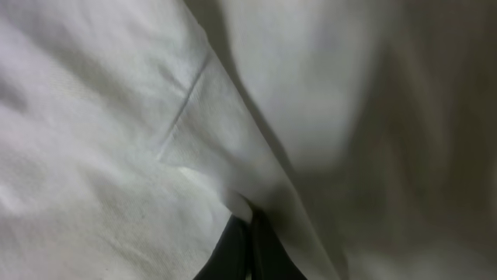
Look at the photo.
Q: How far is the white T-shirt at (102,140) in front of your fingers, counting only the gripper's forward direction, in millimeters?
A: Approx. 7mm.
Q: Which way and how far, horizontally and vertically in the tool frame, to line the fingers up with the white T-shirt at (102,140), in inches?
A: You'd move 2.0in to the left and 1.4in up.
